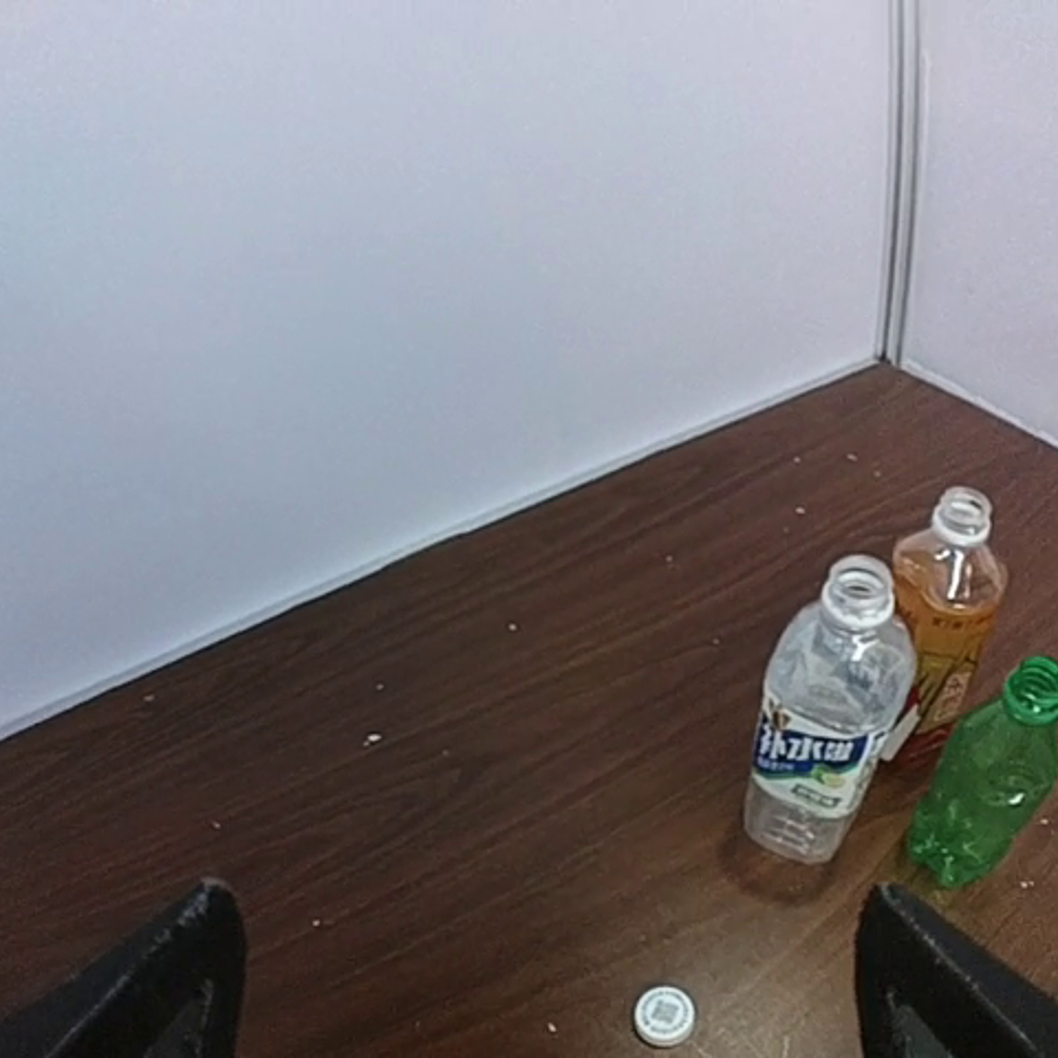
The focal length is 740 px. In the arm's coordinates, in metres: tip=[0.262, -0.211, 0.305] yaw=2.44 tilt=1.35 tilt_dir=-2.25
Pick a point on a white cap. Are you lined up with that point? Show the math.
White cap: pixel (666, 1008)
Spot straight below the gripper: below the image
Offset right in the image ≈ 0.029 m
Offset up in the image ≈ 0.077 m
Image right, in the arm's axes = (cos(yaw), sin(yaw)) = (cos(2.44), sin(2.44)) = (-0.764, 0.645)
Image up, in the arm's axes = (-sin(yaw), cos(yaw)) = (-0.645, -0.764)
Move = offset right × image right + offset up × image up = 0.029 × (-0.764, 0.645) + 0.077 × (-0.645, -0.764) = (-0.072, -0.040) m
Goal = tip + move = (0.262, -0.211) + (-0.072, -0.040) = (0.190, -0.251) m
Distance to move = √((-0.072)² + (-0.040)²) = 0.082 m
Lined up (within 0.02 m)? 0.082 ≥ 0.02, so no
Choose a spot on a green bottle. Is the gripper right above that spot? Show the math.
Green bottle: pixel (999, 765)
Spot straight below the gripper: below the image
Offset right in the image ≈ 0.193 m
Offset up in the image ≈ 0.133 m
Image right, in the arm's axes = (cos(yaw), sin(yaw)) = (cos(2.44), sin(2.44)) = (-0.764, 0.645)
Image up, in the arm's axes = (-sin(yaw), cos(yaw)) = (-0.645, -0.764)
Move = offset right × image right + offset up × image up = 0.193 × (-0.764, 0.645) + 0.133 × (-0.645, -0.764) = (-0.233, 0.023) m
Goal = tip + move = (0.262, -0.211) + (-0.233, 0.023) = (0.029, -0.188) m
Distance to move = √((-0.233)² + 0.023²) = 0.234 m
Lined up (within 0.02 m)? 0.234 ≥ 0.02, so no
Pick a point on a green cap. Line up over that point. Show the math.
Green cap: pixel (1034, 693)
Spot straight below the gripper: below the image
Offset right in the image ≈ 0.203 m
Offset up in the image ≈ 0.143 m
Image right, in the arm's axes = (cos(yaw), sin(yaw)) = (cos(2.44), sin(2.44)) = (-0.764, 0.645)
Image up, in the arm's axes = (-sin(yaw), cos(yaw)) = (-0.645, -0.764)
Move = offset right × image right + offset up × image up = 0.203 × (-0.764, 0.645) + 0.143 × (-0.645, -0.764) = (-0.247, 0.022) m
Goal = tip + move = (0.262, -0.211) + (-0.247, 0.022) = (0.015, -0.189) m
Distance to move = √((-0.247)² + 0.022²) = 0.248 m
Lined up already (within 0.02 m)? 0.248 ≥ 0.02, so no
